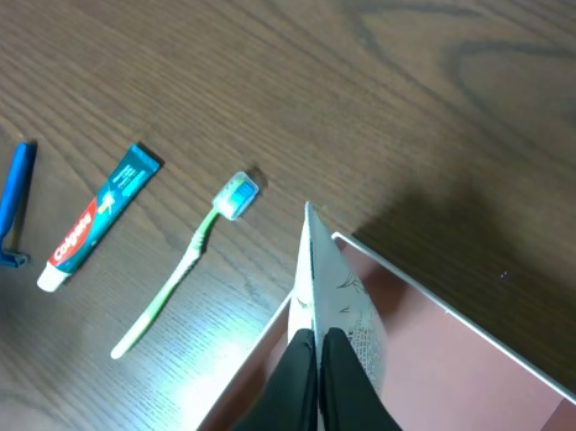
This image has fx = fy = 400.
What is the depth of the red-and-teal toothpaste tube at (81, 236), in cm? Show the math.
Actual span ≈ 14.5 cm
Edges: (41, 287), (148, 153)
Span in the image = sqrt((148 - 41)^2 + (287 - 153)^2) = 171 px
Distance = focal length * actual span / span in the image = 400 * 14.5 / 171 = 33.9 cm
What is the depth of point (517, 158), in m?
0.298
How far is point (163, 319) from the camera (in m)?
0.337
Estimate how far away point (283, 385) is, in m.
0.069
